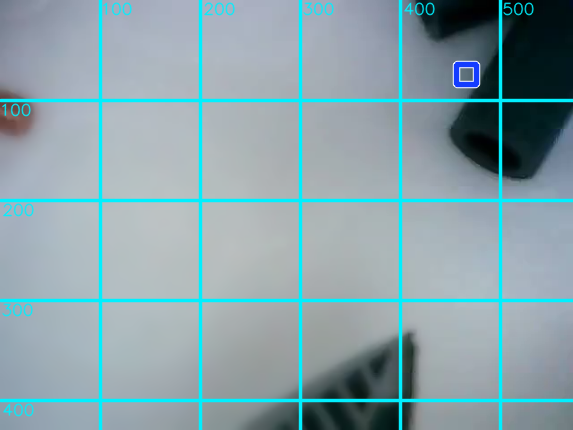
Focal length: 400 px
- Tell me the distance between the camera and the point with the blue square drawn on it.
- about 6.6 inches
